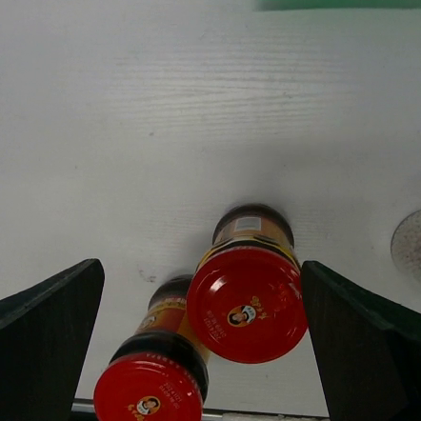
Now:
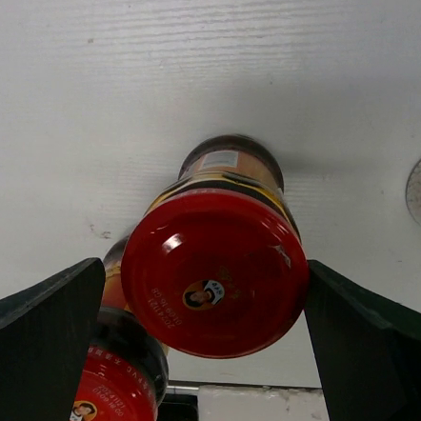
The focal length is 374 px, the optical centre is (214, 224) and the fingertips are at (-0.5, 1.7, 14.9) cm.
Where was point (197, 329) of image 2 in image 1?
[236, 340]
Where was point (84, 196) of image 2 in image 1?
[136, 248]
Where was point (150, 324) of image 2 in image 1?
[203, 337]
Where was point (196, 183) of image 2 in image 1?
[235, 242]
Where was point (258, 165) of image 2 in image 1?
[275, 228]
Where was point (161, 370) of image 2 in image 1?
[205, 379]
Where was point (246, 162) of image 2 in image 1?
[267, 226]
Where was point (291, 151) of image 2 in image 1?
[299, 215]
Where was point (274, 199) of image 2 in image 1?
[288, 253]
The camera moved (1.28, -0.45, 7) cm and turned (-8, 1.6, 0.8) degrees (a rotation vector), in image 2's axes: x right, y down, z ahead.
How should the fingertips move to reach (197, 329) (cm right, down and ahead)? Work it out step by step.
Match in image 1: (236, 340)
Lens distortion: small
Corrected for the turn = (236, 340) rotated by (8, -1.6, -0.8) degrees = (226, 284)
Shift in y = 284 - 329 = -45 px
Pixels from centre = 284 - 224 = 60 px
Depth = (focal length * move down - pixels from centre * move ahead) / shift = (374 * (-0.45) - 60 * 7) / (-45) = (-168.3 - 420) / (-45) = -588.3 / (-45) = 13.1 cm
Right of the camera = (x - centre x) * depth / focal length = (197 - 214) * 13.1 / 374 = -0.6 cm
Down from the camera = (y - centre y) * depth / focal length = (329 - 224) * 13.1 / 374 = 3.7 cm
Offset = (right, down, depth) - fingertips = (-0.6, 3.7, 13.1) - (-0.5, 1.7, 14.9) = (-0.1, 2.0, -1.8) cm
Between the fingers? maybe
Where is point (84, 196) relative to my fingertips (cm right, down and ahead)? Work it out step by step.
Match in image 1: (136, 248)
Lens distortion: small
Corrected for the turn = (136, 248) rotated by (8, -1.6, -0.8) degrees = (125, 197)
Shift in x = 125 - 84 = 41 px
Pixels from centre = 125 - 214 = -89 px
Depth = (focal length * move right - pixels from centre * move ahead) / shift = (374 * 1.28 - (-89) * 7) / 41 = (478.72 - (-623)) / 41 = 1101.72 / 41 = 26.9 cm
Right of the camera = (x - centre x) * depth / focal length = (84 - 214) * 26.9 / 374 = -9.4 cm
Down from the camera = (y - centre y) * depth / focal length = (196 - 224) * 26.9 / 374 = -2.0 cm
Offset = (right, down, depth) - fingertips = (-9.4, -2.0, 26.9) - (-0.5, 1.7, 14.9) = (-8.9, -3.7, 12.0) cm
Between the fingers? no
